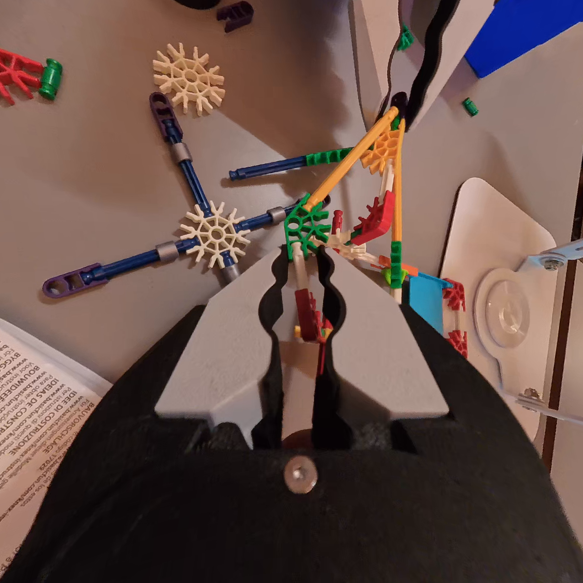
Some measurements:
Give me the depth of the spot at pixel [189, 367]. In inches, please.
Roughly 3.0 in from the viewpoint.
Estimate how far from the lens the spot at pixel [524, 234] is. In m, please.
Close to 0.282 m.
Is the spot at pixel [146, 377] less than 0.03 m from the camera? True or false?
false
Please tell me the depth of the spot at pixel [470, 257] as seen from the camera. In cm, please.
24.9 cm or so.
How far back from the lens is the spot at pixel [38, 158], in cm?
Somewhere near 13.7 cm.
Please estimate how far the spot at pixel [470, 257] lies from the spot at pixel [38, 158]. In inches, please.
They're about 11.9 in apart.
